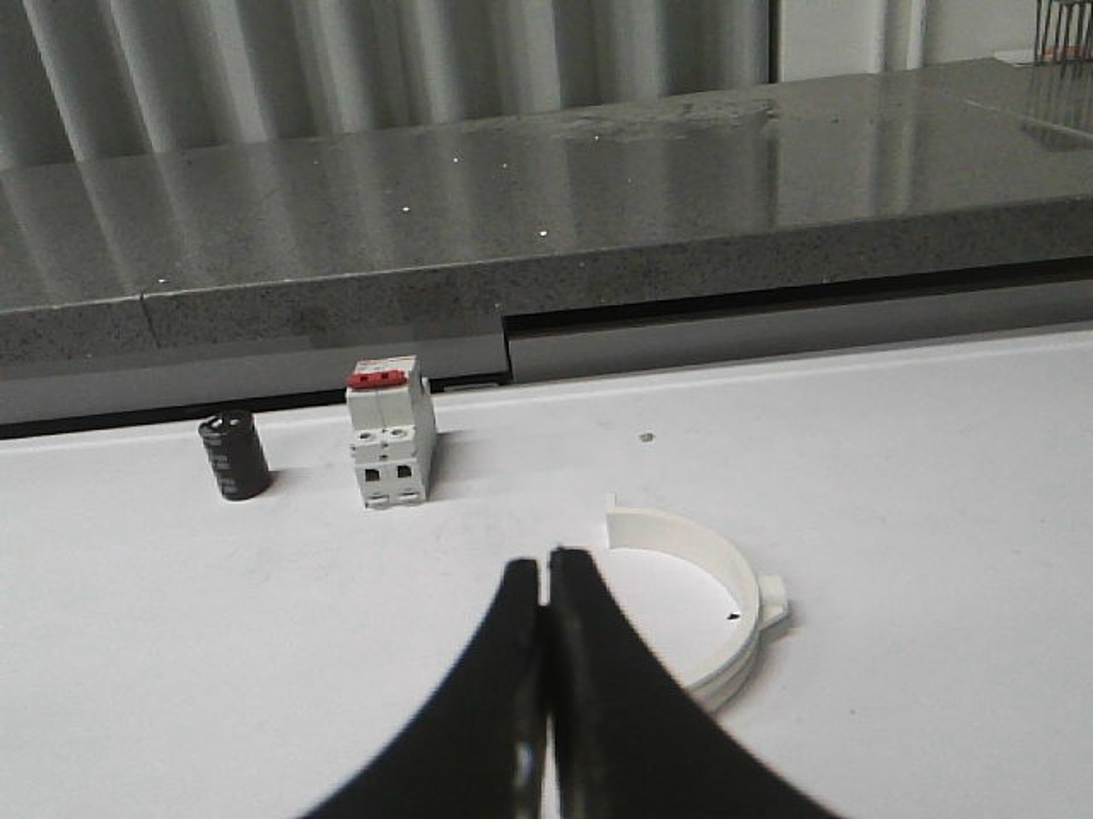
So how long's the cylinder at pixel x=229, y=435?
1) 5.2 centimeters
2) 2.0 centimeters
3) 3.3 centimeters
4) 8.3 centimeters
1) 5.2 centimeters
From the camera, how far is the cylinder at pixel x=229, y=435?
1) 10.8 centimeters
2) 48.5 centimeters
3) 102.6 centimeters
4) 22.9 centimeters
2) 48.5 centimeters
